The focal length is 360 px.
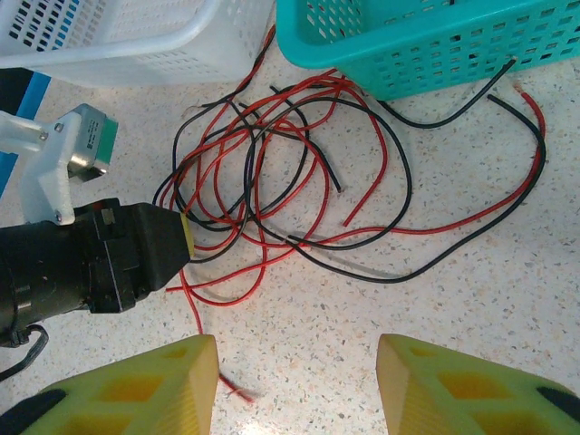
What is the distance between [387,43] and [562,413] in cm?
17.1

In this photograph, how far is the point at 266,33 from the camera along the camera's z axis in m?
0.359

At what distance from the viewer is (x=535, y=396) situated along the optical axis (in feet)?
0.198

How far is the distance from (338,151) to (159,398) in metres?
0.255

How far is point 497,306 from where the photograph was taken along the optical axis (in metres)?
0.218

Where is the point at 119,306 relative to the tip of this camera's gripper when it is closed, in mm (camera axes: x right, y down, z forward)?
(-99, 14, 107)

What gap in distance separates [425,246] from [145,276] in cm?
18.9

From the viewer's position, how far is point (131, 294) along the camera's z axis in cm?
20.5

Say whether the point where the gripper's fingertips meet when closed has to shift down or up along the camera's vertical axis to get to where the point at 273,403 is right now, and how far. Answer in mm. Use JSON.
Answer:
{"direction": "down", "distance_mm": 102}

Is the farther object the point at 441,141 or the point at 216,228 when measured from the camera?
the point at 216,228

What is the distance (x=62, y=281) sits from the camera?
7.59 inches

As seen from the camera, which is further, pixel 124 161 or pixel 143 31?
pixel 143 31

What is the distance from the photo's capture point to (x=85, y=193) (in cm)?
42.7

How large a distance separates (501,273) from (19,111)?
704 millimetres

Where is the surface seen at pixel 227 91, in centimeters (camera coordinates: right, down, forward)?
(-6.6, -13.5, 36.6)

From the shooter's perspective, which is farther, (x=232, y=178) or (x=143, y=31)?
(x=143, y=31)

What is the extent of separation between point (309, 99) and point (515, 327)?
0.226 m

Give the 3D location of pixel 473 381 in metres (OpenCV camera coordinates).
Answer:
(0.037, 0.032, 0.071)

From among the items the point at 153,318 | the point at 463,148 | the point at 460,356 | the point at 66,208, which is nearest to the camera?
the point at 460,356

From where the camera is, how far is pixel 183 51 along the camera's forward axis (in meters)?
0.284

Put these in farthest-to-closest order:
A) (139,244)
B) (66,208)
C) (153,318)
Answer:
(153,318)
(139,244)
(66,208)

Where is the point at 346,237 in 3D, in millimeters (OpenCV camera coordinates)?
(42, 13, 271)

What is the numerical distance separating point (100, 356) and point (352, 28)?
1.246 feet

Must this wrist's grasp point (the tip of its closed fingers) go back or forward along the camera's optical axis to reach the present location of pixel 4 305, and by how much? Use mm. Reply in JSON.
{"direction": "forward", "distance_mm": 75}

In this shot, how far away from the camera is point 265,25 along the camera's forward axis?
1.146 feet

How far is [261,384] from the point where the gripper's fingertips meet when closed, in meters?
0.201

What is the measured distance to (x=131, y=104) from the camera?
0.432 m
